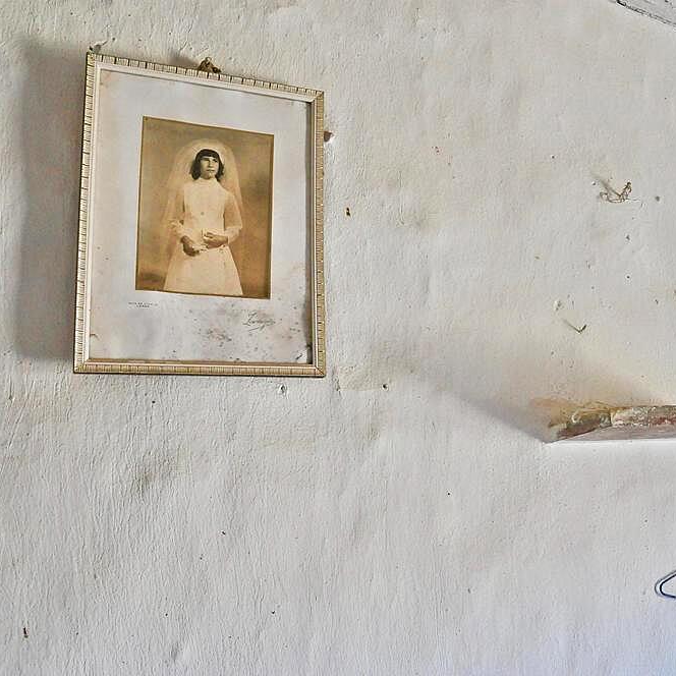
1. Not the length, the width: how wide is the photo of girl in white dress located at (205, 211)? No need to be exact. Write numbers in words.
Twenty-four centimetres
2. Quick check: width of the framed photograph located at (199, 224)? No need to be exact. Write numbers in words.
Forty-four centimetres
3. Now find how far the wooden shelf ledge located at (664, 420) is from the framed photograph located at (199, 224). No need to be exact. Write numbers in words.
Ninety-six centimetres
